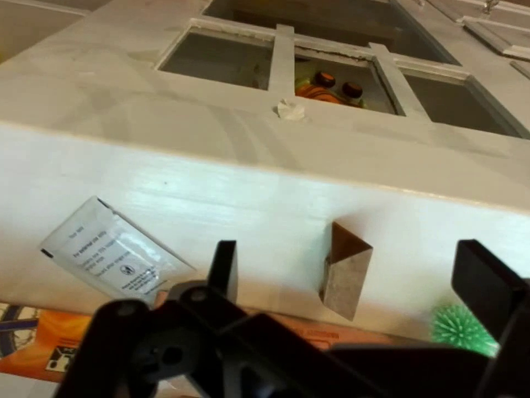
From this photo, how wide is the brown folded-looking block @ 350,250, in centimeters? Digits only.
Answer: 2.3
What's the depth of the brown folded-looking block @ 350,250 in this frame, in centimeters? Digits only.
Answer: 22.1
